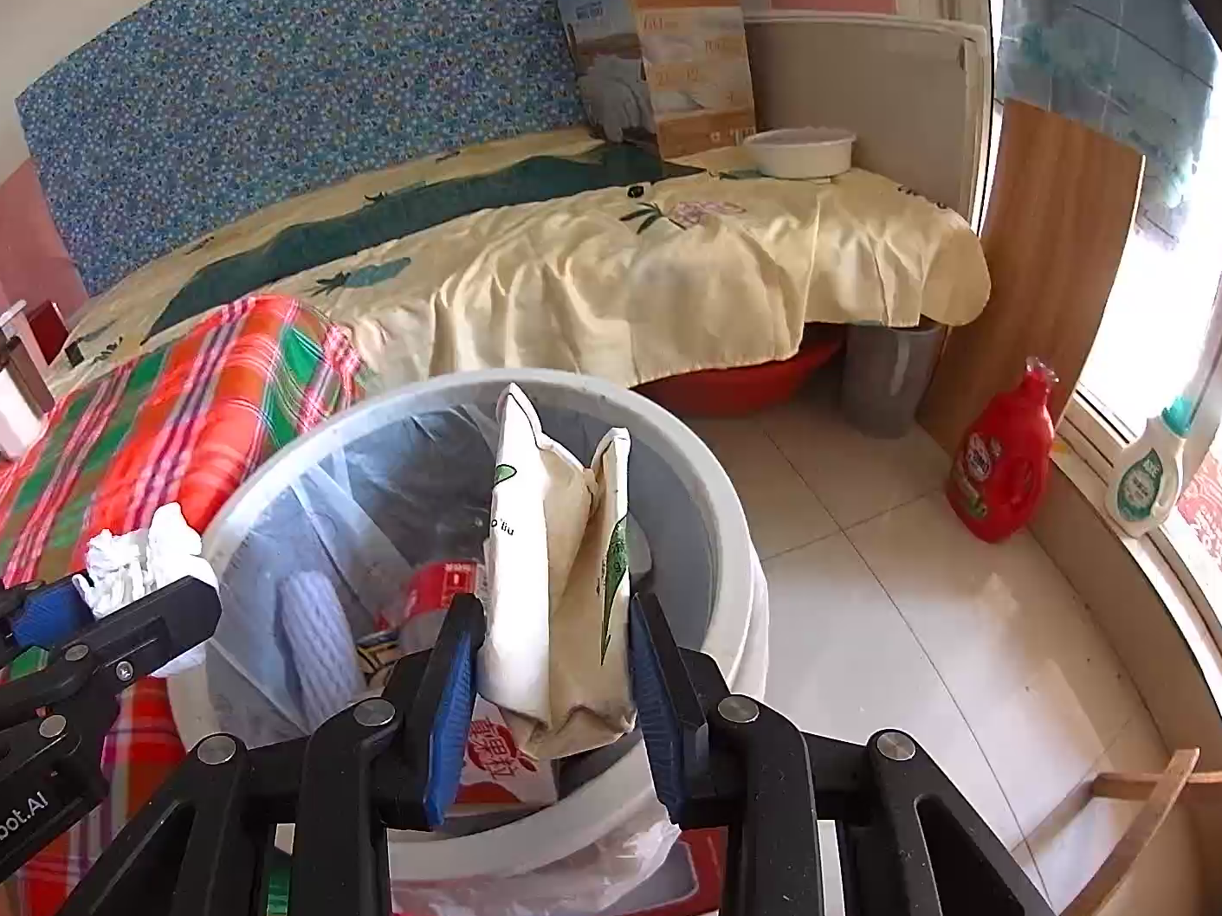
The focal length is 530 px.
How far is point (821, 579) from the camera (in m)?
0.716
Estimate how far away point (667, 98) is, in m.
0.929
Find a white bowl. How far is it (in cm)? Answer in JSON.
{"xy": [786, 152], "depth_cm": 78.1}
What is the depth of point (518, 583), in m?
0.111
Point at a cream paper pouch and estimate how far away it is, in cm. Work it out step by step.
Location: (551, 664)
Endpoints: (488, 572), (626, 570)
Apparent span = sqrt((626 - 488)^2 + (572 - 570)^2) = 138 px
Physical span ≈ 3.1 cm
Distance = focal length * physical span / apparent span = 530 * 3.1 / 138 = 11.9 cm
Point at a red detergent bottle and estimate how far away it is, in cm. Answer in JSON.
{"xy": [998, 477], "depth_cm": 62.4}
